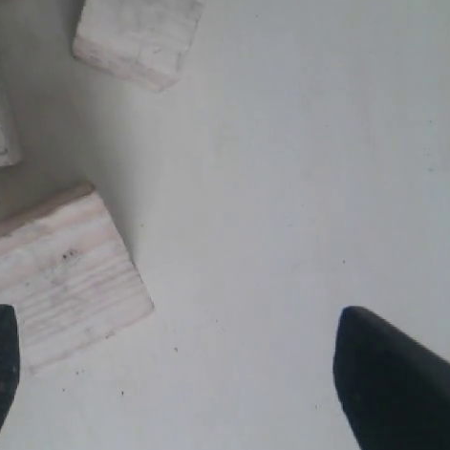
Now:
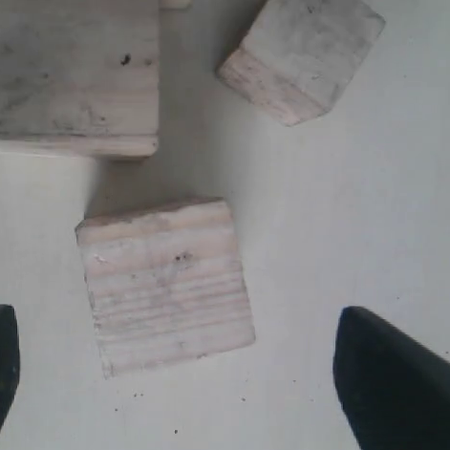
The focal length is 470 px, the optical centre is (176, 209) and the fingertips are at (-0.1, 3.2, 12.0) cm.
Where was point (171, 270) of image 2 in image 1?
[62, 269]
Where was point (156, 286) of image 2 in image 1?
[52, 286]
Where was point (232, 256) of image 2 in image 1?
[115, 241]
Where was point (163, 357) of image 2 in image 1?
[76, 345]
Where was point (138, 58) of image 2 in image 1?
out of view
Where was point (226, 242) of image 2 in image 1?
[106, 229]
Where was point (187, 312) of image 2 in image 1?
[87, 301]
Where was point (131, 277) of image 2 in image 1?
[25, 285]
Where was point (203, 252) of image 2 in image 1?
[87, 245]
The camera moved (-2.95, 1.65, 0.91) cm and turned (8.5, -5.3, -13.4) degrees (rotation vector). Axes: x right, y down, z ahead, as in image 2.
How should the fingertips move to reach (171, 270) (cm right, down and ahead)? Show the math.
Match in image 1: (62, 269)
Lens distortion: small
Without the rotation = (62, 269) rotated by (-8.5, 5.3, 13.4) degrees = (86, 316)
Parallax in x = 86 - 171 = -85 px
Pixels from centre = 86 - 176 = -90 px
Depth = (focal length × move right - pixels from centre × move ahead) / parallax = (470 × (-2.95) - (-90) × 0.91) / (-85) = (-1386.5 - (-81.9)) / (-85) = -1304.6 / (-85) = 15.3 cm
Right of the camera = (x - centre x) × depth / focal length = (171 - 176) × 15.3 / 470 = -0.2 cm
Down from the camera = (y - centre y) × depth / focal length = (270 - 209) × 15.3 / 470 = 2.0 cm
From the fingertips = (right, down, depth) - fingertips = (-0.2, 2.0, 15.3) - (-0.1, 3.2, 12.0) = (-0.1, -1.2, 3.3) cm
Would the fingertips close on that exact spot? no
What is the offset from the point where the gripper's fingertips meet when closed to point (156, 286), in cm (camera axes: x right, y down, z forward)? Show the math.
Match in image 1: (52, 286)
Lens distortion: small
Without the rotation = (52, 286) rotated by (-8.5, 5.3, 13.4) degrees = (71, 330)
Parallax in x = 71 - 156 = -85 px
Pixels from centre = 71 - 176 = -105 px
Depth = (focal length × move right - pixels from centre × move ahead) / parallax = (470 × (-2.95) - (-105) × 0.91) / (-85) = (-1386.5 - (-95.55)) / (-85) = -1290.95 / (-85) = 15.2 cm
Right of the camera = (x - centre x) × depth / focal length = (156 - 176) × 15.2 / 470 = -0.6 cm
Down from the camera = (y - centre y) × depth / focal length = (286 - 209) × 15.2 / 470 = 2.5 cm
From the fingertips = (right, down, depth) - fingertips = (-0.6, 2.5, 15.2) - (-0.1, 3.2, 12.0) = (-0.5, -0.7, 3.2) cm
Would the fingertips close on that exact spot? no
